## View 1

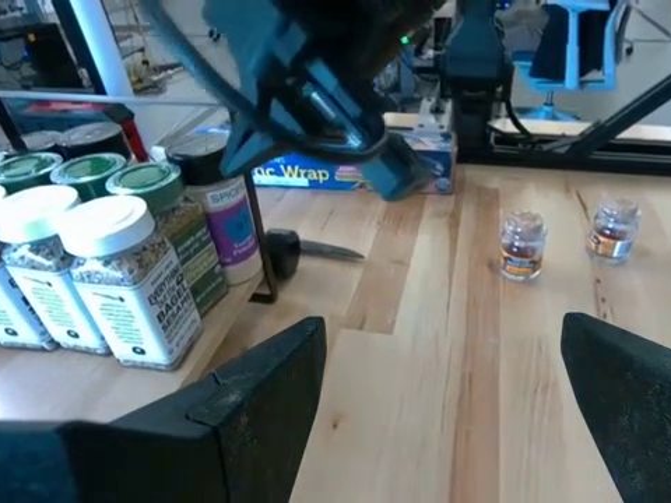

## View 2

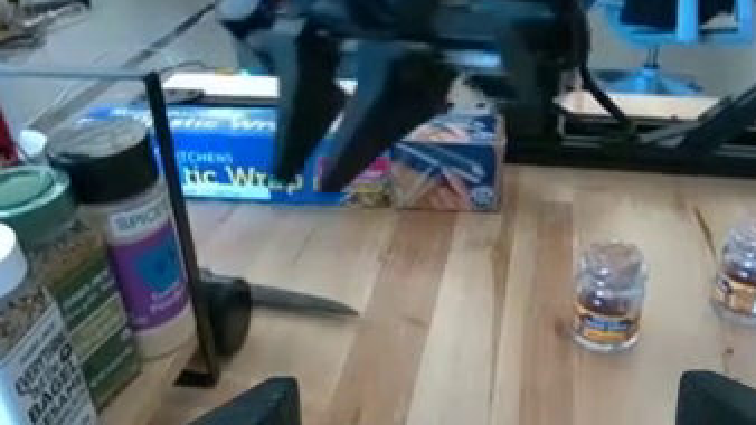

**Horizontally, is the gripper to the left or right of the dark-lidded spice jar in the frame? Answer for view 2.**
right

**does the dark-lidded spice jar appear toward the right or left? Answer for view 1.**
left

